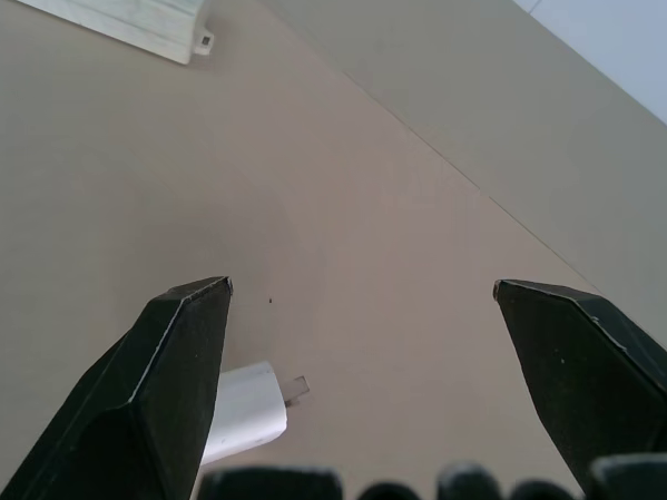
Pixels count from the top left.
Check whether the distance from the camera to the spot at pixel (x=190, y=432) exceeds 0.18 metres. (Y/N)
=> N
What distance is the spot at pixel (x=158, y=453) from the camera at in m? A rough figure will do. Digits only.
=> 0.06
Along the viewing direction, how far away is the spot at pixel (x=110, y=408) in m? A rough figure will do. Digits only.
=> 0.06
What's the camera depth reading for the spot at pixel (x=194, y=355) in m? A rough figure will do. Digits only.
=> 0.08
